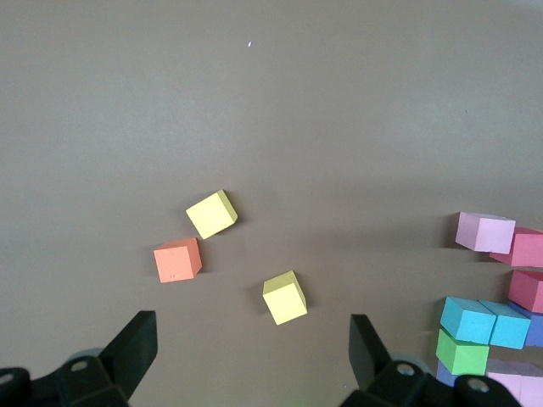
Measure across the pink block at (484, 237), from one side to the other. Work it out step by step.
Physical size ≈ 6.4 cm
Edges: (482, 251), (488, 214)
Apparent size = √((488 - 482)² + (251 - 214)²) = 37 px
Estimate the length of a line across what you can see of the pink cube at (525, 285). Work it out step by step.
Physical size ≈ 6.9 cm
Edges: (525, 270), (525, 308)
Apparent size = 308 - 270 = 38 px
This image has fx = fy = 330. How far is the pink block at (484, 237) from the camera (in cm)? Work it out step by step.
Depth = focal length × physical size / apparent size = 330 × 6.4 / 37 = 57.1 cm
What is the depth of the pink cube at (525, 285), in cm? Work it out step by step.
Depth = focal length × physical size / apparent size = 330 × 6.9 / 38 = 59.9 cm
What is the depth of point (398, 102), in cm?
58.1
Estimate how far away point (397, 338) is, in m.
0.66
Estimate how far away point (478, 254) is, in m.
0.63
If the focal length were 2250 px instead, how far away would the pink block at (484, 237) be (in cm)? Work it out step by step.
Depth = focal length × physical size / apparent size = 2250 × 6.4 / 37 = 389.2 cm
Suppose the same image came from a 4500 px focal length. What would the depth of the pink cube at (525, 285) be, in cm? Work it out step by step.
Depth = focal length × physical size / apparent size = 4500 × 6.9 / 38 = 817.1 cm
